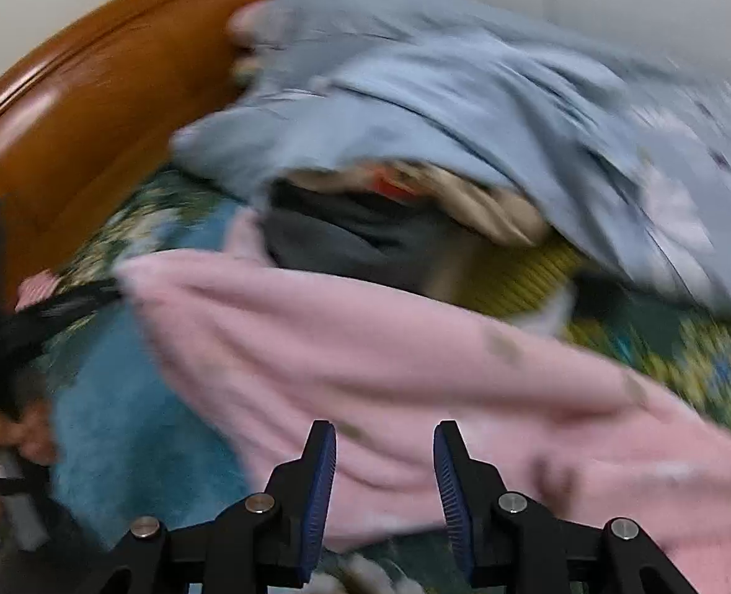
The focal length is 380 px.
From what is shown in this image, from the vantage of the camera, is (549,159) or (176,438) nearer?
(549,159)

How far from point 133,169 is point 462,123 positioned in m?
1.090

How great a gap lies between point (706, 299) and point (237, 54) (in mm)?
1397

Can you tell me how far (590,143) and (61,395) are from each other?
84.4 centimetres

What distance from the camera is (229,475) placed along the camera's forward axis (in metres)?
0.350

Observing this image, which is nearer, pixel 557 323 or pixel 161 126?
pixel 557 323

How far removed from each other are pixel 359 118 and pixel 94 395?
57.6 cm

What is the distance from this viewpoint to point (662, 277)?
31.9 centimetres

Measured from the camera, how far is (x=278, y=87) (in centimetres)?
85.1

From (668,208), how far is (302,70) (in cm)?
83.0

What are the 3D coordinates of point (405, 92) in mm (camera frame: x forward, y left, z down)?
(245, -27, -148)

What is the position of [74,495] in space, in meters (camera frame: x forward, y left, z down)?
(0.379, 0.434, 0.273)

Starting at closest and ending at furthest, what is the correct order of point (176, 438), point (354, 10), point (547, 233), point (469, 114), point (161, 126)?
point (469, 114)
point (547, 233)
point (176, 438)
point (354, 10)
point (161, 126)

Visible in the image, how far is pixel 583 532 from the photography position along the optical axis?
62 millimetres

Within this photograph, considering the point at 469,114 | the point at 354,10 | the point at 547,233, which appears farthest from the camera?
the point at 354,10

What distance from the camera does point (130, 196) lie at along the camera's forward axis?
95.7 centimetres

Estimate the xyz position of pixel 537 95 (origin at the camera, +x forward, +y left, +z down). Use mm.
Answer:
(232, -123, -152)

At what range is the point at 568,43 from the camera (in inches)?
26.04

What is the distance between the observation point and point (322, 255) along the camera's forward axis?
294 millimetres

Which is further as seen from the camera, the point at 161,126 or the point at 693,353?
the point at 161,126

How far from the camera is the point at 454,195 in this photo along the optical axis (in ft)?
0.797

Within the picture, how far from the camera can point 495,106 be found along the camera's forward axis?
237 mm

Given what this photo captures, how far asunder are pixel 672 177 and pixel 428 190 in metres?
0.399
